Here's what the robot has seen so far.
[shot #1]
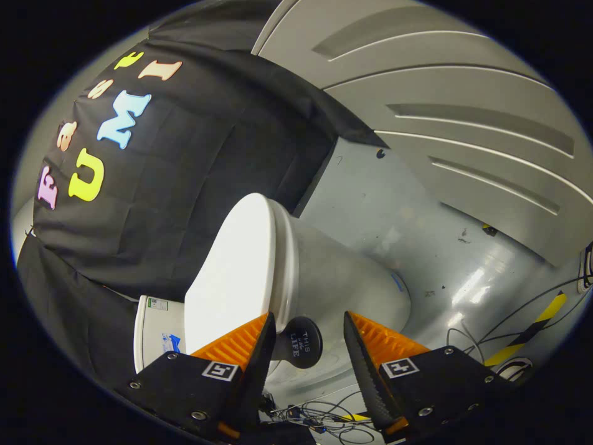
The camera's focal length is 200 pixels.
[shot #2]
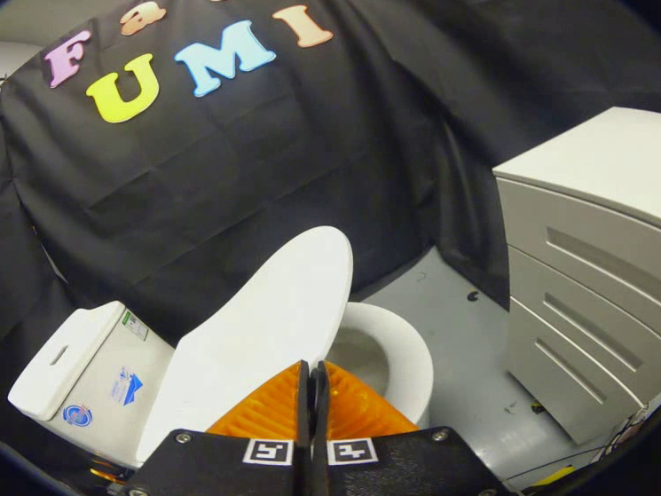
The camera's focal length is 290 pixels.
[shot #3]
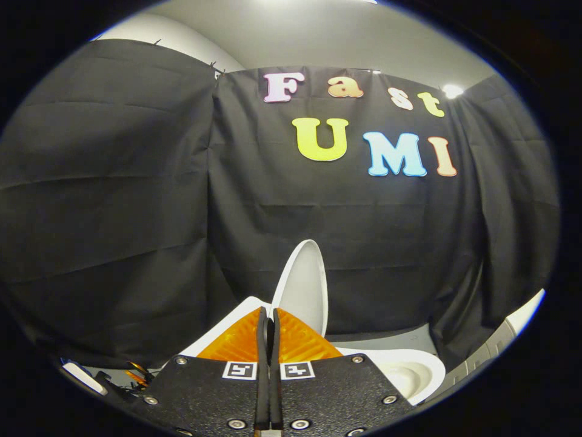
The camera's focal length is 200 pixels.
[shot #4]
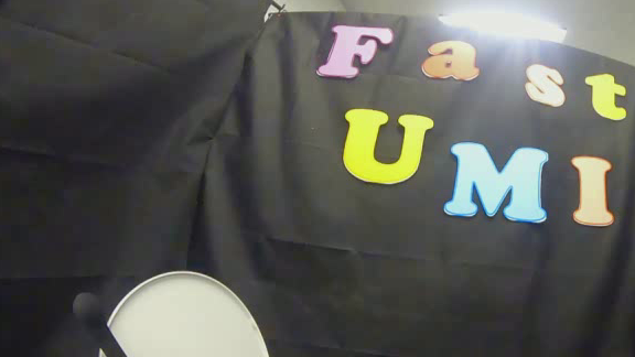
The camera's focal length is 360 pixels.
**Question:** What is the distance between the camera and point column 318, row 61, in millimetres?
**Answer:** 1545 mm.

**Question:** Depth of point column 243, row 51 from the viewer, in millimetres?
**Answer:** 1504 mm.

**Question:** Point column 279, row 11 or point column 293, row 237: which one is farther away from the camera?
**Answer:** Point column 279, row 11.

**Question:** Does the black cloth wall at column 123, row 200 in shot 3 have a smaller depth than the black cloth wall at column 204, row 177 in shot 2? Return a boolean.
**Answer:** True

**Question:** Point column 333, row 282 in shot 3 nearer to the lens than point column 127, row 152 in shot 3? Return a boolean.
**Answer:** False

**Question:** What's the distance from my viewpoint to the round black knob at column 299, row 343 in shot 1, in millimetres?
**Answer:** 115 mm.

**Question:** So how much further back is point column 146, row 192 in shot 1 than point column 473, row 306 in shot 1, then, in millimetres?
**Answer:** 547 mm.

